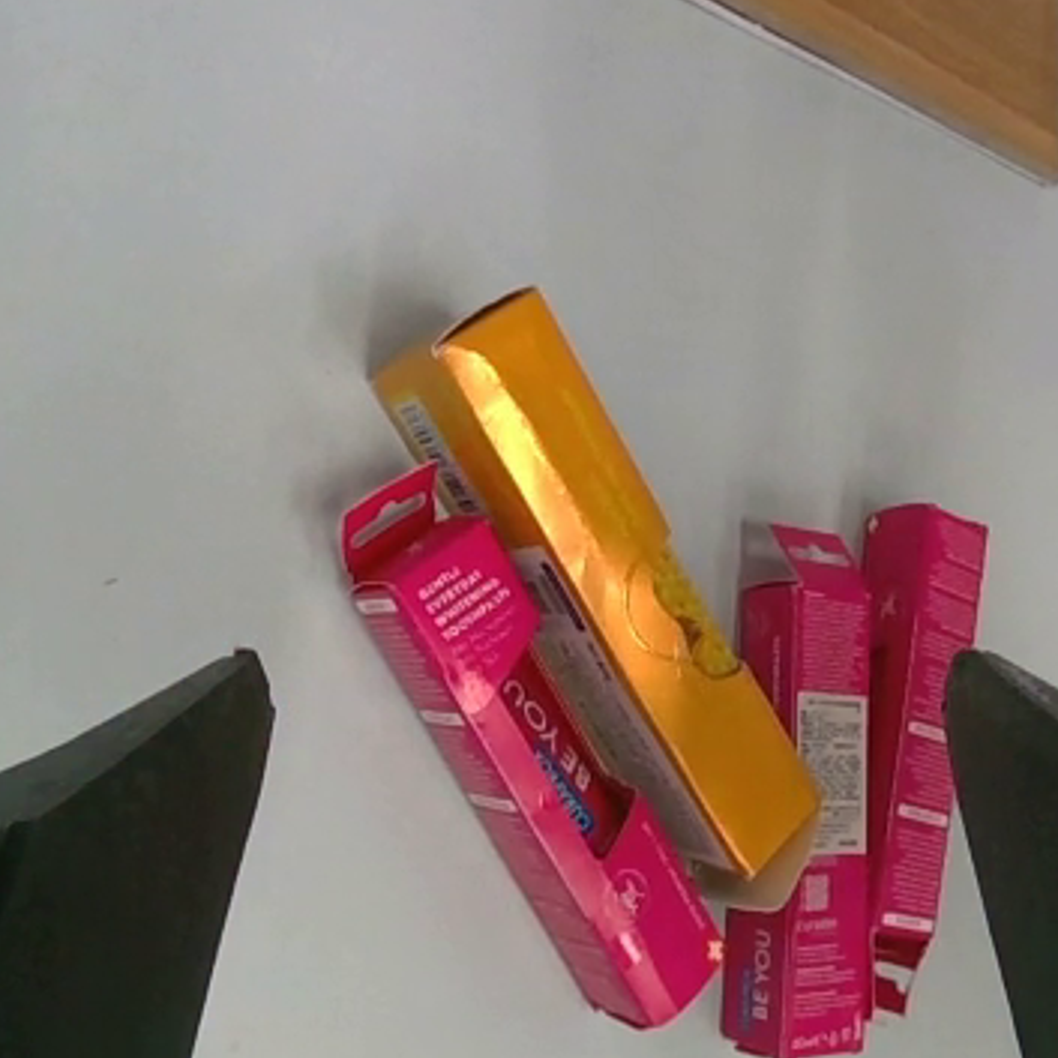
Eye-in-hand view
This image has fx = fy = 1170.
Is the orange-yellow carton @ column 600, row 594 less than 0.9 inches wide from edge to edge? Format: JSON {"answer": false}
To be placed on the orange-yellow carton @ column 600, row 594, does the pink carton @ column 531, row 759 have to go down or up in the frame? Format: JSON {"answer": "up"}
